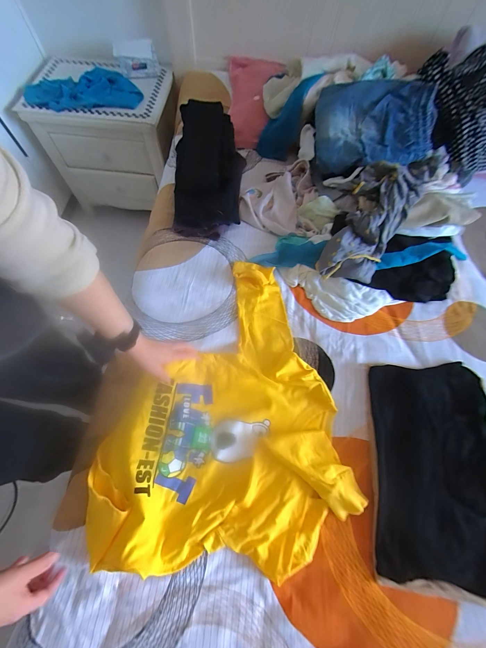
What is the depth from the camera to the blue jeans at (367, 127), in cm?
79.2
